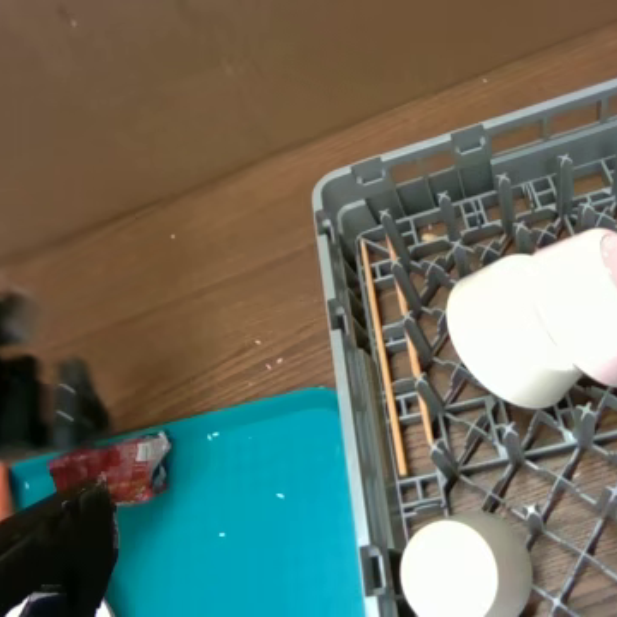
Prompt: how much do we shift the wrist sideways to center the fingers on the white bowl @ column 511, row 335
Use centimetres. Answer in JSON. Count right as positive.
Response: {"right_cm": 9.1}

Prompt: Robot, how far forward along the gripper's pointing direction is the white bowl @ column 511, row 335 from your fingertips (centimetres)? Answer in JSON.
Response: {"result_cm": 27.1}

